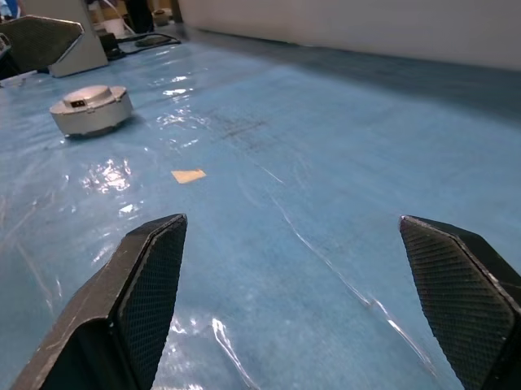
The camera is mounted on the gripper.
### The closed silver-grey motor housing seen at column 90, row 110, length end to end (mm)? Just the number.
90

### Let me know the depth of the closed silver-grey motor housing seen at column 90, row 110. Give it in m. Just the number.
0.371

